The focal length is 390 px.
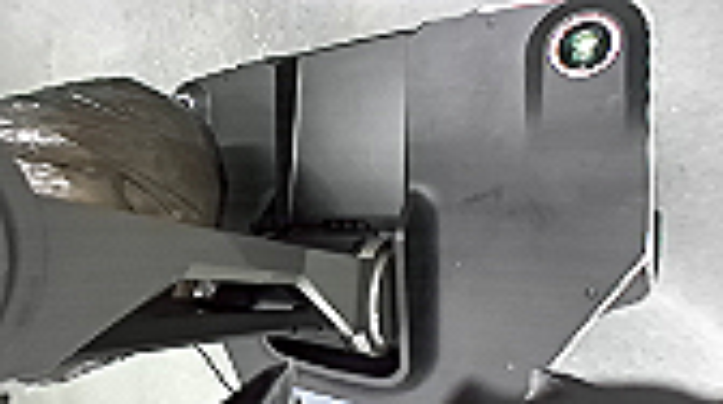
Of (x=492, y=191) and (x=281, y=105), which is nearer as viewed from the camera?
(x=492, y=191)

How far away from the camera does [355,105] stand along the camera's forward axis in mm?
523

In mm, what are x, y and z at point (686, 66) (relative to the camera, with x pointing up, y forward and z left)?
(187, 534, -449)

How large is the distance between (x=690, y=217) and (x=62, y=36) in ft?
5.190

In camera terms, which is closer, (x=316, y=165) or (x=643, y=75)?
(x=643, y=75)

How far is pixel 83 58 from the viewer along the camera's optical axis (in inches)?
44.60

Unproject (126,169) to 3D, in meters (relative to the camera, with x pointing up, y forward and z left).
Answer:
(0.028, 0.337, 0.203)

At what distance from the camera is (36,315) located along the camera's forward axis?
0.505 feet

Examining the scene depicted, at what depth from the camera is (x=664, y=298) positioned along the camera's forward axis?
59.9cm

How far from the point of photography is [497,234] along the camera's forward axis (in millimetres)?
395

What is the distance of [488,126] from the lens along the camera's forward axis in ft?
1.304

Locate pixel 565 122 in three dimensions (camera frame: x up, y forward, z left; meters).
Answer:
(0.075, 0.367, -0.194)

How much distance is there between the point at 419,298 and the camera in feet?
1.399

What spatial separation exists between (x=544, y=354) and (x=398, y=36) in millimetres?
404

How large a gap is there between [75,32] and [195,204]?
43.68 inches

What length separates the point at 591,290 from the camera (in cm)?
36.4

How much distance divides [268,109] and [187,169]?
0.183m

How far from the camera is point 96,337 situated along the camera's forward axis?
0.644 ft

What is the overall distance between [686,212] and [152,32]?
117.4 centimetres

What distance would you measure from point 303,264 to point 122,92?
0.262 metres

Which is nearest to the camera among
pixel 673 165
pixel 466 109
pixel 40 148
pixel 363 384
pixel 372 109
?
pixel 40 148

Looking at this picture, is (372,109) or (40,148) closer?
(40,148)

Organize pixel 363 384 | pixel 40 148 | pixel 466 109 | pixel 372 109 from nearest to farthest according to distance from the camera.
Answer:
pixel 40 148 < pixel 466 109 < pixel 363 384 < pixel 372 109
